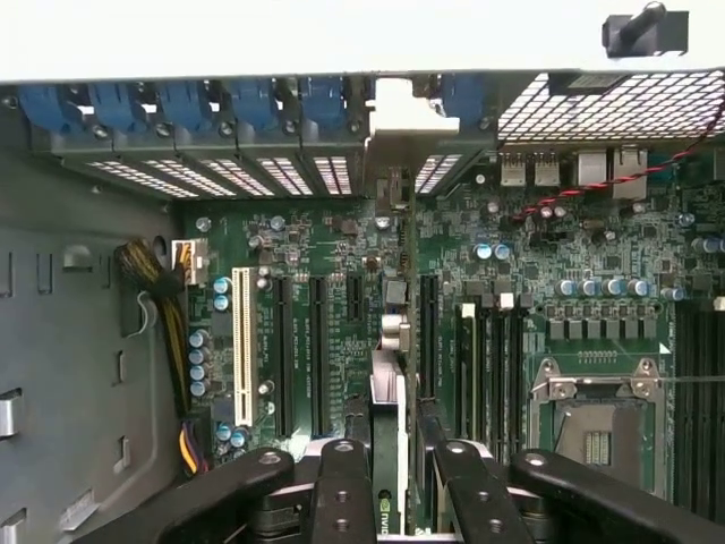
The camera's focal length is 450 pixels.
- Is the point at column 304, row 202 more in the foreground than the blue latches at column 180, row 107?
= No.
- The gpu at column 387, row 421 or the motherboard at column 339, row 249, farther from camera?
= motherboard
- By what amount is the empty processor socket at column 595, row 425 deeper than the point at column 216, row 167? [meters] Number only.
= 0.080
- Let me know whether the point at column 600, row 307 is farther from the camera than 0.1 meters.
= Yes.
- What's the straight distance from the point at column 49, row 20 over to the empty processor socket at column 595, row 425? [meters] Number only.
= 0.287
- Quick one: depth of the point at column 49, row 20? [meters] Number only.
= 0.099
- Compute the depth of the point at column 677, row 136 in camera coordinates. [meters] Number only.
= 0.203
